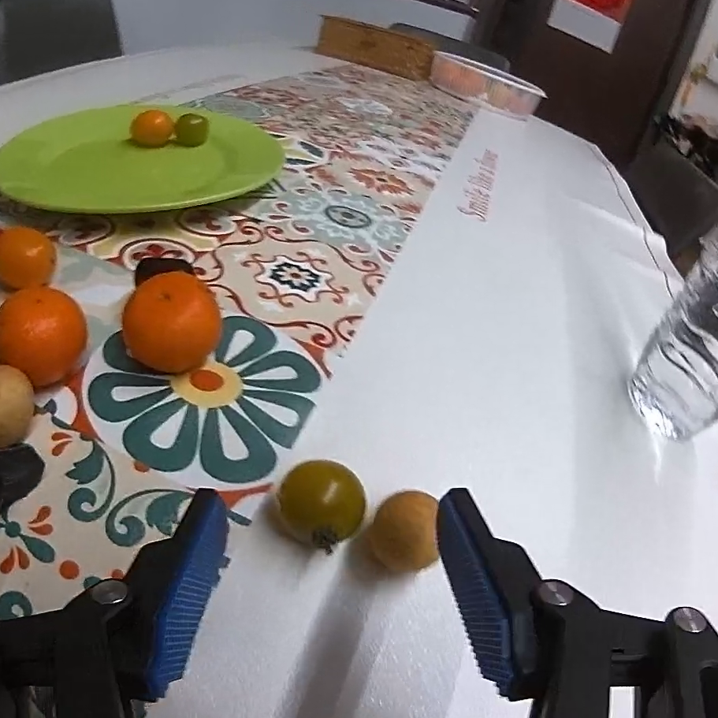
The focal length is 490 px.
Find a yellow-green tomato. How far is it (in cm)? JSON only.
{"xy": [323, 500], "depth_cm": 14.0}
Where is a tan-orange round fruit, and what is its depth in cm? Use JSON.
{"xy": [406, 530], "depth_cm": 13.9}
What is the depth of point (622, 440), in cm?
22.2
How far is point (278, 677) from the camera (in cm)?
11.7
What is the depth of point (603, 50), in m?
1.662
